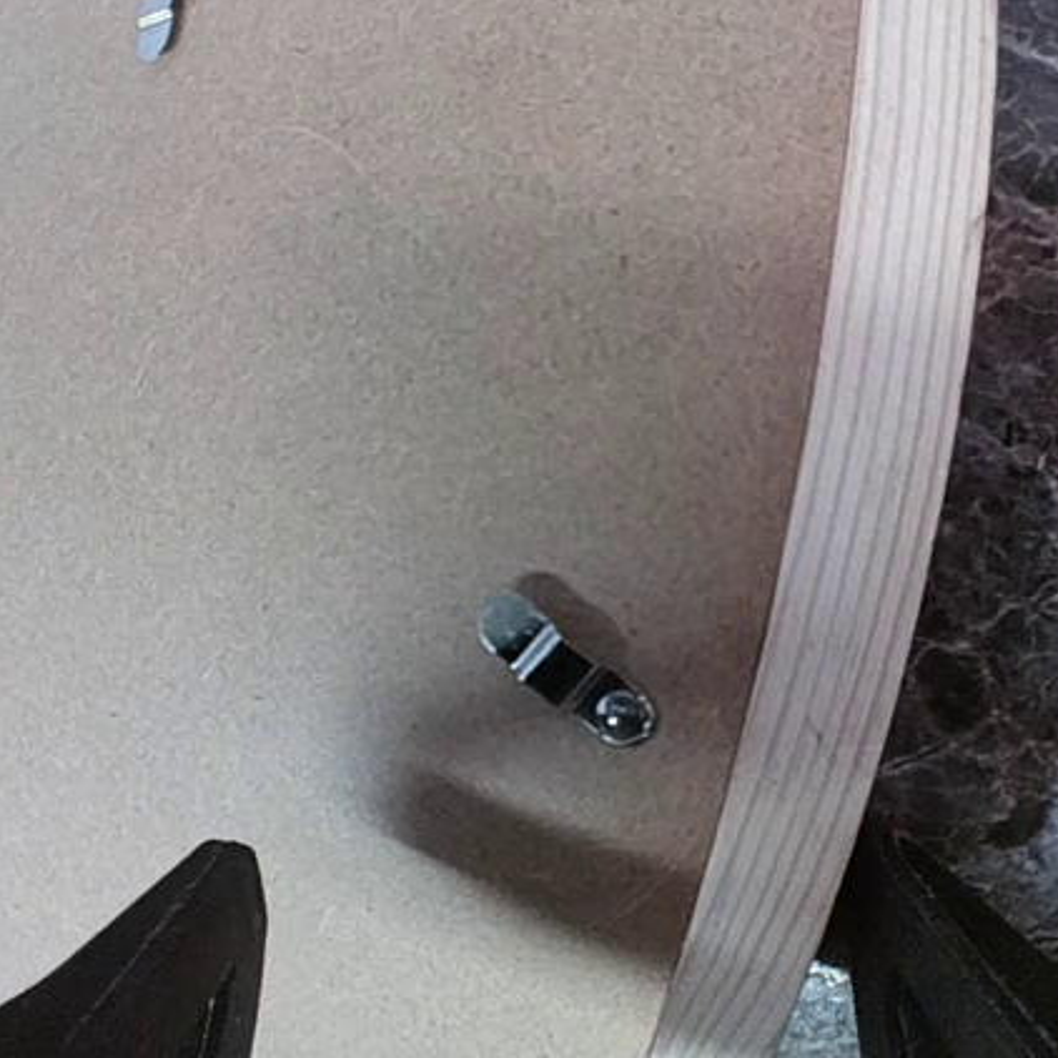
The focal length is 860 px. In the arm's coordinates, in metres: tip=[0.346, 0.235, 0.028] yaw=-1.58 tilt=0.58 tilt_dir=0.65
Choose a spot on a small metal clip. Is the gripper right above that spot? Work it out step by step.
Small metal clip: at (517, 633)
Going straight down, the gripper lands at: (593, 852)
Offset right in the image ~ -0.010 m
Offset up in the image ~ 0.030 m
Image right, in the arm's axes = (cos(yaw), sin(yaw)) = (cos(-1.58), sin(-1.58)) = (-0.009, -1.000)
Image up, in the arm's axes = (-sin(yaw), cos(yaw)) = (1.000, -0.009)
Move = offset right * image right + offset up * image up = -0.010 * (-0.009, -1.000) + 0.030 * (1.000, -0.009) = (0.030, 0.010) m
Target = tip + move = (0.346, 0.235) + (0.030, 0.010) = (0.376, 0.245) m
Length of the move = sqrt(0.030**2 + 0.010**2) = 0.032 m
Lined up (within 0.02 m)? 0.032 >= 0.02, so no
